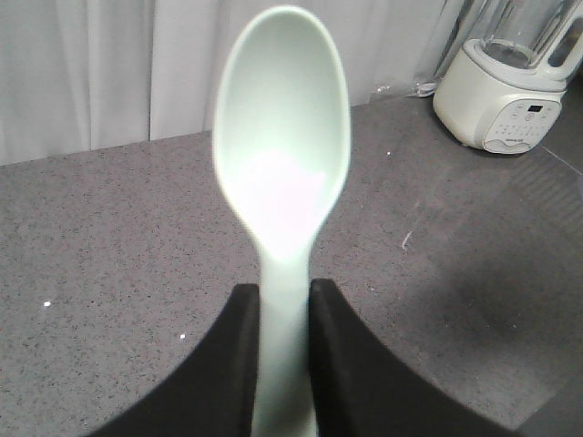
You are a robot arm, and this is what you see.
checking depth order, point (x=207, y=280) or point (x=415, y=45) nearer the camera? I'd say point (x=207, y=280).
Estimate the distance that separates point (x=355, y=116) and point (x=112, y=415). The distance is about 73.4 centimeters.
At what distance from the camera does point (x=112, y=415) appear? 45.9 centimeters or so.
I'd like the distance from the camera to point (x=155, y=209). It's 67.1 centimeters away.
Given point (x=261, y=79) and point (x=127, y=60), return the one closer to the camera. Point (x=261, y=79) is nearer the lens.
